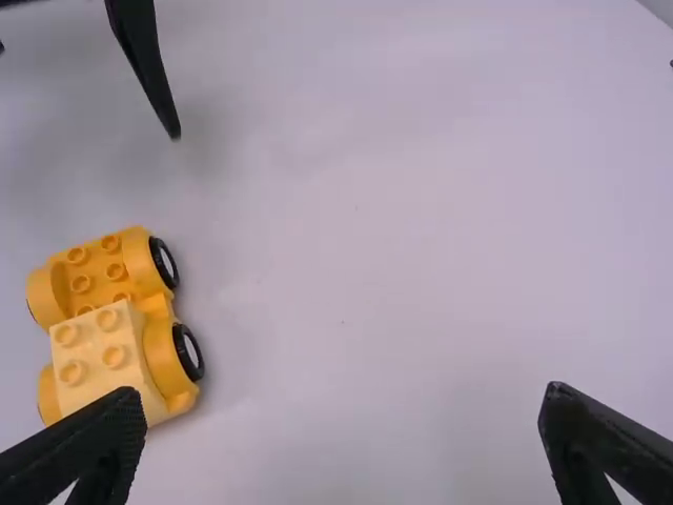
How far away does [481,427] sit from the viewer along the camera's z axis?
18.4cm

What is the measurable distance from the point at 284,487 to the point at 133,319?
0.095 metres

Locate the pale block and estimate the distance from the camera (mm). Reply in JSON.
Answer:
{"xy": [103, 352], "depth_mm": 154}

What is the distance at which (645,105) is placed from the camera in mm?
263

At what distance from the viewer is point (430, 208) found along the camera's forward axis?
23.3 cm

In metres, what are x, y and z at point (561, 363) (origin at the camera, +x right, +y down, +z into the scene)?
(0.106, 0.051, 0.195)

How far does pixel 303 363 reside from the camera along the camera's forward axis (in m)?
0.197

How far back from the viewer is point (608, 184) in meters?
0.238

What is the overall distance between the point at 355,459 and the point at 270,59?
0.843 feet

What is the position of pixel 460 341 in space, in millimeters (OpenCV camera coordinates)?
(59, 41, 201)

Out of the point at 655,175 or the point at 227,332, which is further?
the point at 655,175

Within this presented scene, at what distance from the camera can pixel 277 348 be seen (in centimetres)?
20.1

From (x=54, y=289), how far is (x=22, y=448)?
0.127 metres

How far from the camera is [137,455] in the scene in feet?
0.303

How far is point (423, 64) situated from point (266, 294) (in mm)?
192

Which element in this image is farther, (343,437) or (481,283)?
(481,283)

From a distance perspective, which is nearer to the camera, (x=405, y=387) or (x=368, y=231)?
(x=405, y=387)

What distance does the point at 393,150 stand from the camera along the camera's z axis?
0.823ft
